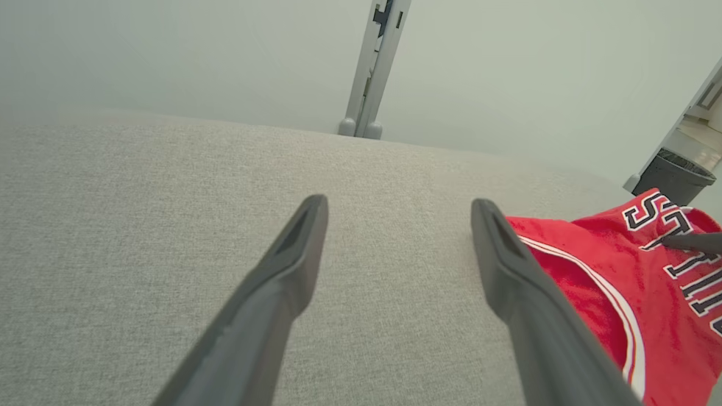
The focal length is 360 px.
- distance from camera to the garment near [653, 289]?
- About 29.7cm
- Depth of the spot at [452, 279] from the viewer?
- About 30.6cm
- Distance of the spot at [397, 37] from the lens?
- About 78.1cm
